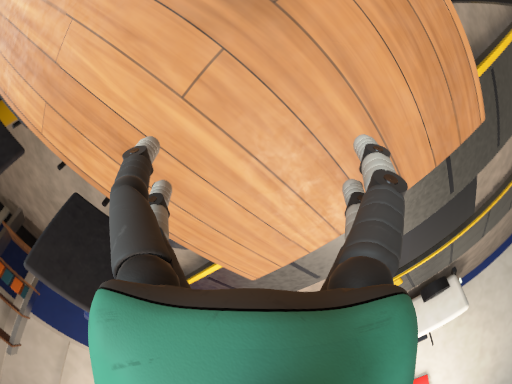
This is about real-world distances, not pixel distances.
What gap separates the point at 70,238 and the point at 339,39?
1.19 meters

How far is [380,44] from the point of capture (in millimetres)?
228

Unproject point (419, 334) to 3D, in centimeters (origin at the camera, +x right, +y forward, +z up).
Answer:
(310.8, 218.9, -270.9)

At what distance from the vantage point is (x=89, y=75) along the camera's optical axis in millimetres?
251

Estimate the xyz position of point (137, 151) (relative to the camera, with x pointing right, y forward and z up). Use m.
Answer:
(-0.068, 0.099, 0.023)

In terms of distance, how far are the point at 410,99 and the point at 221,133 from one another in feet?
1.24

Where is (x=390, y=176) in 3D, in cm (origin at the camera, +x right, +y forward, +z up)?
(5.9, 7.4, 0.7)

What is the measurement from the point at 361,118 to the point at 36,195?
10.862ft

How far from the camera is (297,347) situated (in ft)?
0.08

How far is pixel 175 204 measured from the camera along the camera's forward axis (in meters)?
0.45

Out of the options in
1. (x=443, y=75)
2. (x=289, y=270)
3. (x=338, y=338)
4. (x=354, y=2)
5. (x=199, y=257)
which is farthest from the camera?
(x=199, y=257)

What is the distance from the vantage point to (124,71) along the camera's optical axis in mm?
260

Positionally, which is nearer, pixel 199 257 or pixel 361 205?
pixel 361 205

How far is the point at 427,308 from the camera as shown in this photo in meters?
2.38

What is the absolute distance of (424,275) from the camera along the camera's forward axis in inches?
87.87

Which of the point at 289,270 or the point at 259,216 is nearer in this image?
the point at 259,216

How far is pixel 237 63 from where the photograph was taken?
269 millimetres

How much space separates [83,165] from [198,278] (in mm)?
1798

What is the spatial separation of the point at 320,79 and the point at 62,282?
112.5 cm

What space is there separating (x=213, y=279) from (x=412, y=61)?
7.158 ft

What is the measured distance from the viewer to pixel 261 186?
41.7 centimetres

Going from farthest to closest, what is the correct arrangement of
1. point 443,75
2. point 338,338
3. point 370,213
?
point 443,75 > point 370,213 > point 338,338

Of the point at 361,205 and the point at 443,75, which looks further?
the point at 443,75
